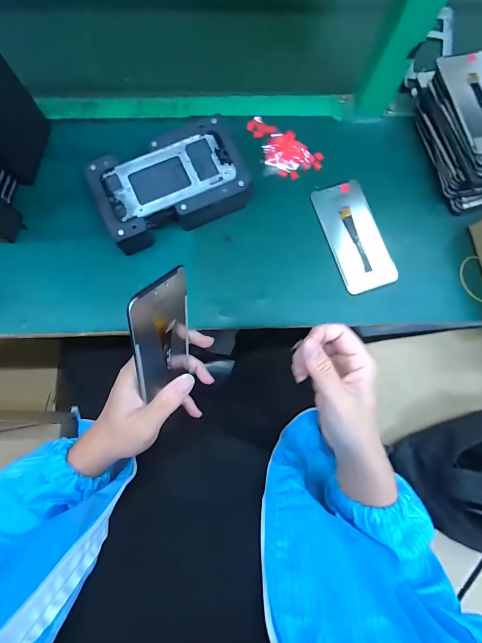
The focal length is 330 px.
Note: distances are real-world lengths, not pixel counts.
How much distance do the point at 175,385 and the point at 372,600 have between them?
21.0 cm

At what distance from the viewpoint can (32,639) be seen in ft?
0.540

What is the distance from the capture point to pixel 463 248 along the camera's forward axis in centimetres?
46.5

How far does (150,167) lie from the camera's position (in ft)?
1.400

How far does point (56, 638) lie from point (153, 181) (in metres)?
0.424

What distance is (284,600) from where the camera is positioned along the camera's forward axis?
201 millimetres

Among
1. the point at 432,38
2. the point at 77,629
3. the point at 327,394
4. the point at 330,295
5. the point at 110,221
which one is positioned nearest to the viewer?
the point at 77,629

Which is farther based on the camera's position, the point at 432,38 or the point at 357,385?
the point at 432,38

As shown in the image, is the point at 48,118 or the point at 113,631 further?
the point at 48,118

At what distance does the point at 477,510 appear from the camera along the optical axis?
40.3 centimetres

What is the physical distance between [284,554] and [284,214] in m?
0.386

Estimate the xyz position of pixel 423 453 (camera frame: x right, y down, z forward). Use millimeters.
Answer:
(234, 169, 430)

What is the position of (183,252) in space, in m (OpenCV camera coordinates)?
(-0.078, -0.093, 0.452)

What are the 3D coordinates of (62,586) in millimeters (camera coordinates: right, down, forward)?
(-101, 149, 189)

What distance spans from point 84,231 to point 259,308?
0.260m

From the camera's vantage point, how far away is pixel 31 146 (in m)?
0.446

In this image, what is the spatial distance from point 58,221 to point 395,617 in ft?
1.744

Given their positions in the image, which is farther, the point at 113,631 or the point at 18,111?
the point at 18,111

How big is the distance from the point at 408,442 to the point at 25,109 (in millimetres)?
666

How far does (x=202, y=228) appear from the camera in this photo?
1.507ft

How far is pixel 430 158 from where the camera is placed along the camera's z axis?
477 millimetres

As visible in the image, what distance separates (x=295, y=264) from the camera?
44.8 cm

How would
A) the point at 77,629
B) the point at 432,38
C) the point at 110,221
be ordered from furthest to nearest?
the point at 432,38 > the point at 110,221 > the point at 77,629
